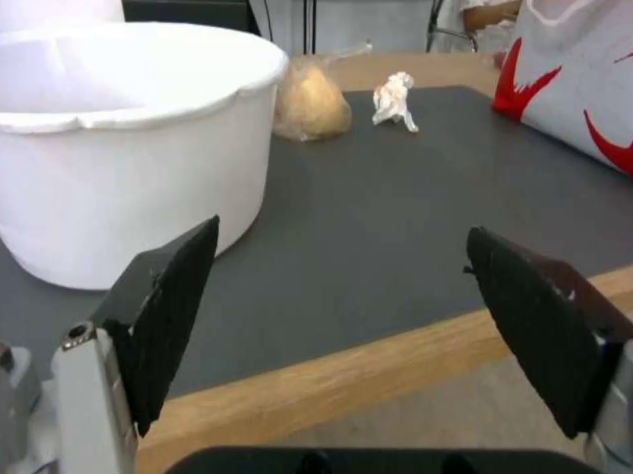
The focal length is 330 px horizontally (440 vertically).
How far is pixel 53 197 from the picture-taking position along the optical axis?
0.17 m

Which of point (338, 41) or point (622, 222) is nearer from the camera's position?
point (622, 222)

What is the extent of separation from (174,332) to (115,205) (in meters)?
0.11

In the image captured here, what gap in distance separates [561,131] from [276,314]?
0.41 m

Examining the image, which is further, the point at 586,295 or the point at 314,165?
the point at 314,165

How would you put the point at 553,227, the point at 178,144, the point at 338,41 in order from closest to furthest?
the point at 178,144, the point at 553,227, the point at 338,41

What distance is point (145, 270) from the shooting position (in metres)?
0.09

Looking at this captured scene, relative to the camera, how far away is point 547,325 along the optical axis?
87 millimetres

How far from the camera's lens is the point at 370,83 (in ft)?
1.95

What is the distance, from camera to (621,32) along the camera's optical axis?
1.040ft

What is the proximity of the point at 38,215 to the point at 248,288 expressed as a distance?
0.390ft

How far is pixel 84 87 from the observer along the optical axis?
0.30m

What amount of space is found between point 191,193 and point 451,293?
17.8 centimetres

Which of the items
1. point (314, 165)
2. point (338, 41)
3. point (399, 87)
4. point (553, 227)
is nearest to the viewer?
point (553, 227)

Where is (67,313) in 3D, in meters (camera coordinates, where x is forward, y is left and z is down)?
(0.195, 0.151, 0.035)

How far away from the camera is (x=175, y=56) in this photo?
32.5 cm

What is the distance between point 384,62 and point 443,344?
632mm

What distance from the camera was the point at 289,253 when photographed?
0.817 feet

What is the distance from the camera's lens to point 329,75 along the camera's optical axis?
400 mm

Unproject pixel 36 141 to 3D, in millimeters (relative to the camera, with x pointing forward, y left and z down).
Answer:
(148, 130, -33)

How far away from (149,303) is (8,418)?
30 millimetres

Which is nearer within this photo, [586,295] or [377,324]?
[586,295]

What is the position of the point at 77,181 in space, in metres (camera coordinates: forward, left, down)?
(0.162, 0.120, -0.021)
